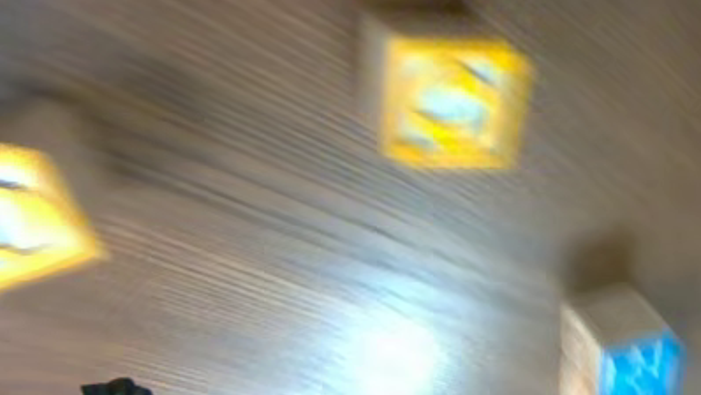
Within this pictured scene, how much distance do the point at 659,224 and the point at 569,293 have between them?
0.04 m

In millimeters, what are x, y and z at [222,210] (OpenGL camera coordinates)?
(-37, -4, -176)

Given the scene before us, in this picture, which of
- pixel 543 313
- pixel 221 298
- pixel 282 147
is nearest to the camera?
pixel 282 147

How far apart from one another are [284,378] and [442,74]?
13.0 centimetres

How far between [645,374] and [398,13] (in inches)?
6.16

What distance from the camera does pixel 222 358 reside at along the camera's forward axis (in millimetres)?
202

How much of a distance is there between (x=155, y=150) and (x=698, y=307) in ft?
0.73

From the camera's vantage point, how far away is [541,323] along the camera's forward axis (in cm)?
21.9

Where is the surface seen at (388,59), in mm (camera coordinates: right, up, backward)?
(9, 33, -137)

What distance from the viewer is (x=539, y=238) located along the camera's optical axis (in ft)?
0.65

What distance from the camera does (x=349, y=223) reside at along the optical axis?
184 mm

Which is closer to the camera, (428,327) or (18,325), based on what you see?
(18,325)

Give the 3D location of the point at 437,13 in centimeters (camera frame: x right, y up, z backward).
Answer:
(2.4, 5.1, -15.7)

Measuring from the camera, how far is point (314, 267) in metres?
0.19

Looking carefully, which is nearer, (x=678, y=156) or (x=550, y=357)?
(x=678, y=156)

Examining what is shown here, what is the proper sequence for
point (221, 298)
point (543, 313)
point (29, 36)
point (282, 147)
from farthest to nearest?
point (543, 313), point (221, 298), point (282, 147), point (29, 36)

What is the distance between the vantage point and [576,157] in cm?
18.5

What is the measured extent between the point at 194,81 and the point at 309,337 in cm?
9.5

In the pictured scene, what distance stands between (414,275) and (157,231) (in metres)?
0.08

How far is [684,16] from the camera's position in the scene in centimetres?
16.7

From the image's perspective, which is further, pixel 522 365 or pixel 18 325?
pixel 522 365

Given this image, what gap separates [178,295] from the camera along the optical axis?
187 millimetres

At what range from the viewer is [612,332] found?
7.91 inches
